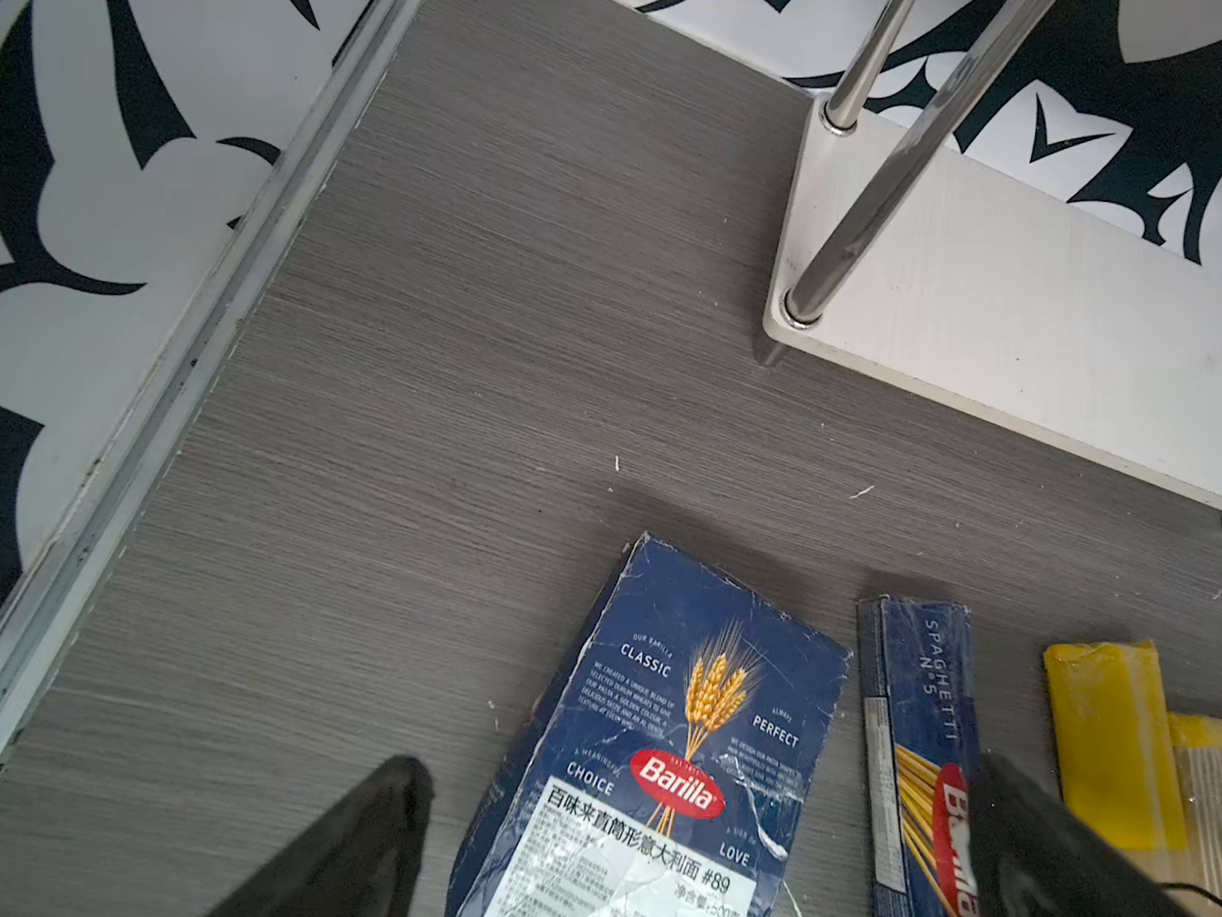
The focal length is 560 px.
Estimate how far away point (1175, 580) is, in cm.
47.5
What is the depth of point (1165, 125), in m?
0.51
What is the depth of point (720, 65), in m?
0.50
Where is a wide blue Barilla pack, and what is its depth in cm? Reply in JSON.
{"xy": [651, 774], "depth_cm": 26.9}
